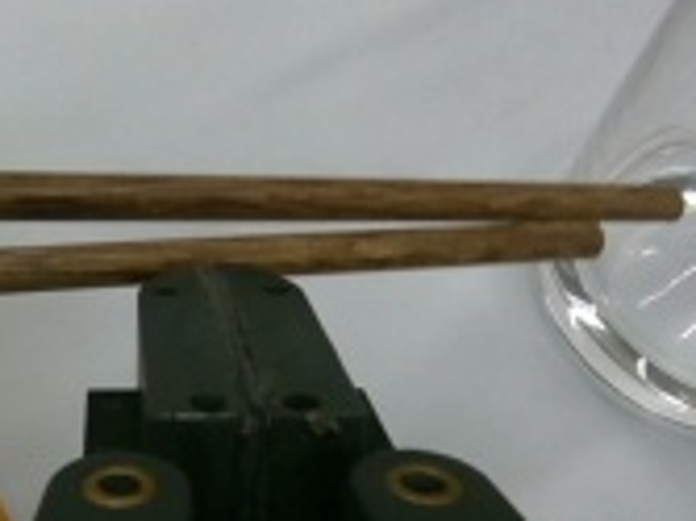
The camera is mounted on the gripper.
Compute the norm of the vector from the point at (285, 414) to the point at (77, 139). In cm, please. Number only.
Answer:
13.6
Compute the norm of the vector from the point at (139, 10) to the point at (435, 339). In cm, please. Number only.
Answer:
10.6
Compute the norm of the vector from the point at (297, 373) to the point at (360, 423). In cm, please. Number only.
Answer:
0.8
